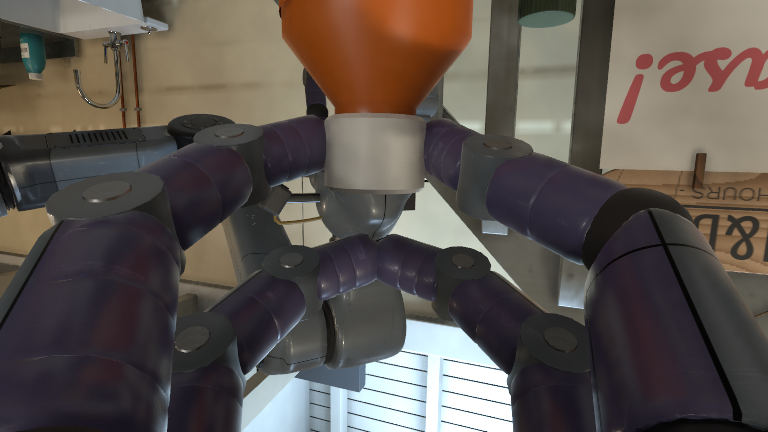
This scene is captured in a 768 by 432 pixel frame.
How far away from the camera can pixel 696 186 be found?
46.2cm

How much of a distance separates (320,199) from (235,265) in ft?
0.52

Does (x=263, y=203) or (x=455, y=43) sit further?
(x=263, y=203)

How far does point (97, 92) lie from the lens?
2.11 metres

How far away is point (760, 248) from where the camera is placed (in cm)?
45.7

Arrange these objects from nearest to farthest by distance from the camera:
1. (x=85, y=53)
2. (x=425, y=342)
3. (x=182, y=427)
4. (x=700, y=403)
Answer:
(x=700, y=403) < (x=182, y=427) < (x=425, y=342) < (x=85, y=53)

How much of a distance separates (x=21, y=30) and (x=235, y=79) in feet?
3.56

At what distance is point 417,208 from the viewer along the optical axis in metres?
1.61

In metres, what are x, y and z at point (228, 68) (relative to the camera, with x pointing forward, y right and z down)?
(1.816, -0.685, -0.650)

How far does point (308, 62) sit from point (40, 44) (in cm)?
262.7

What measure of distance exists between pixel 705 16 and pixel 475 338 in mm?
516

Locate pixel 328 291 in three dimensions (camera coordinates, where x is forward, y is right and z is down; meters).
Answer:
(0.142, -0.019, 0.026)

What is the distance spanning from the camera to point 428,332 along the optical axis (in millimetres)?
1619

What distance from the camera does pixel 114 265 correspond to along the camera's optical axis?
2.51 inches

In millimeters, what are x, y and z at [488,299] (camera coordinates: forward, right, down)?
(125, 32, 25)

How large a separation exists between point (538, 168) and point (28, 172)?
635 millimetres

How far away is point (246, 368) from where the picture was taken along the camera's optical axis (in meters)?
0.12

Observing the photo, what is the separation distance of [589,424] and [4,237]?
3.46 metres

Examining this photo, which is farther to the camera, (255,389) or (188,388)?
(255,389)

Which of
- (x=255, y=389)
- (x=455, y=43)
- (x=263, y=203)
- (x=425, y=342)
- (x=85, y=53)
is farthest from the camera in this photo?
(x=85, y=53)

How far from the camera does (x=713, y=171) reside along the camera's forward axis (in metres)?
0.46

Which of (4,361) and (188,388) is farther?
(188,388)

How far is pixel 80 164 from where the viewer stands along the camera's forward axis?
1.790 ft
